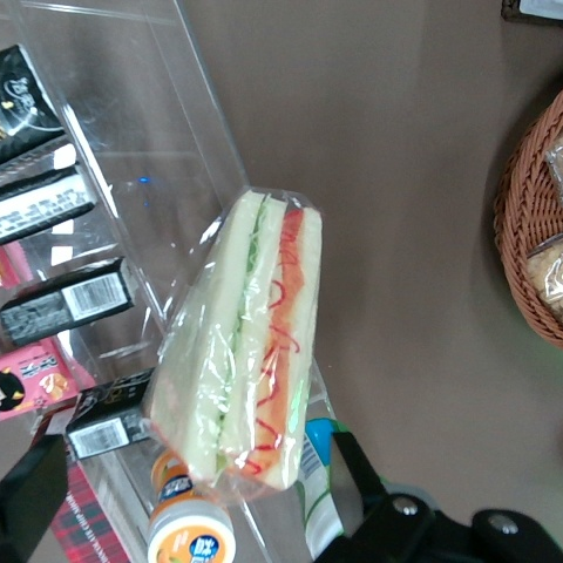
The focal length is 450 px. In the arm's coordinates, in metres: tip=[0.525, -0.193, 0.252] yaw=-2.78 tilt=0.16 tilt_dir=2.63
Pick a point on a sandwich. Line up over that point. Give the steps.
Sandwich: at (243, 340)
Where the gripper would land: (200, 417)
Gap right in the image ~ 0.020 m
Gap up in the image ~ 0.018 m
Image right, in the arm's axes = (cos(yaw), sin(yaw)) = (cos(-2.78), sin(-2.78)) = (-0.935, -0.354)
Image up, in the arm's axes = (-sin(yaw), cos(yaw)) = (0.354, -0.935)
Move = gap right * image right + gap up * image up = 0.020 * (-0.935, -0.354) + 0.018 * (0.354, -0.935) = (-0.012, -0.024) m
Goal = tip + move = (0.525, -0.193) + (-0.012, -0.024) = (0.513, -0.217) m
Length of the move = sqrt((-0.012)**2 + (-0.024)**2) = 0.027 m
Lined up to begin with (within 0.02 m)? 0.027 >= 0.02, so no
